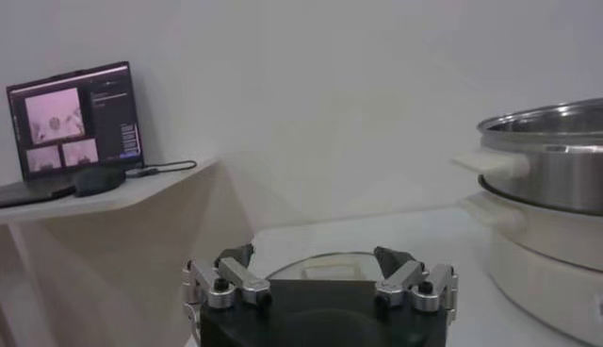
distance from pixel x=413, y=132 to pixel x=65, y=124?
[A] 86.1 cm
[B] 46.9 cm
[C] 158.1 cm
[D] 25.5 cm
[A]

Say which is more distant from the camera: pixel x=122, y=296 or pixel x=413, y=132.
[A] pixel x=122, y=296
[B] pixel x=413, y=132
[A]

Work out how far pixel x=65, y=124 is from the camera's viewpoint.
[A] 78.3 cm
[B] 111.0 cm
[A]

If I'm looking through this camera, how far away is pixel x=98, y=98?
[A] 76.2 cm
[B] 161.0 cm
[A]

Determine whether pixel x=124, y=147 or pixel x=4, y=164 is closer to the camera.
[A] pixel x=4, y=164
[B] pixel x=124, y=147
[B]

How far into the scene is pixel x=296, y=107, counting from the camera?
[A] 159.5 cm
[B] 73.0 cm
[B]

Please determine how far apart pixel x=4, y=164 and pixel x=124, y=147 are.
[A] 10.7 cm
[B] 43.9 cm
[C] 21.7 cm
[B]

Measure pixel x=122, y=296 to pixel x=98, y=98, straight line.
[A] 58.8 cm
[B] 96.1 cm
[A]

